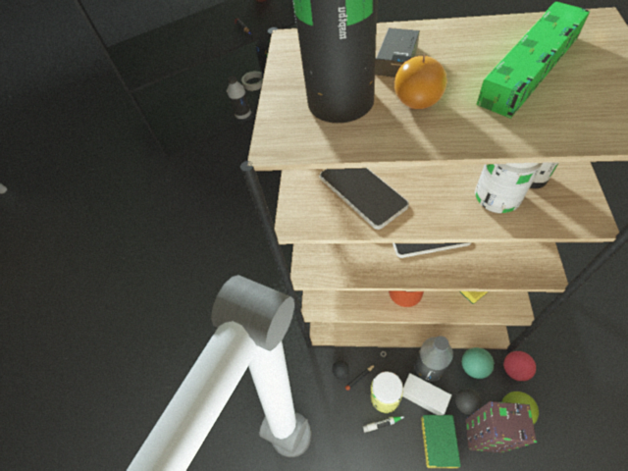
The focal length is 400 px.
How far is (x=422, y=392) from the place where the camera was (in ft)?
3.044

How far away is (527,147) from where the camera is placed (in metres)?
0.456

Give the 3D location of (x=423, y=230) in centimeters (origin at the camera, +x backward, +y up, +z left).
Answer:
(-61.0, 0.8, -16.5)

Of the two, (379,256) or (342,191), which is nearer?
(342,191)

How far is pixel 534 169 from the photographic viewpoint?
1.738 feet

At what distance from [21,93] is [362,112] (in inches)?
77.10

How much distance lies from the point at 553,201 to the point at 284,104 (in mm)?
430

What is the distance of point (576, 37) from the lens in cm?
54.1

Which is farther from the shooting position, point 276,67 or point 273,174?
point 273,174

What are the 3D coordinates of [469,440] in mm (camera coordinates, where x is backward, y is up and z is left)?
(-891, -452, -343)

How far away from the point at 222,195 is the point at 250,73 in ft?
2.030

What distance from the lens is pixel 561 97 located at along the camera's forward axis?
49.3 cm

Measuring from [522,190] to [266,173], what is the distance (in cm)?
96.9

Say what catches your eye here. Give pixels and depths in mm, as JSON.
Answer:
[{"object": "marker", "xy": [381, 423], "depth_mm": 930}, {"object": "ball", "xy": [519, 366], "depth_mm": 920}, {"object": "phone", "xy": [366, 194], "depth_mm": 646}, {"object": "block", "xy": [426, 394], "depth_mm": 925}]

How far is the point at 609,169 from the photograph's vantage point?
4.158ft

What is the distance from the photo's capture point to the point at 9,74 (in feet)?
6.262

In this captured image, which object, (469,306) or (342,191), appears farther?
(469,306)

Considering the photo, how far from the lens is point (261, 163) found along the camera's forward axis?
484mm
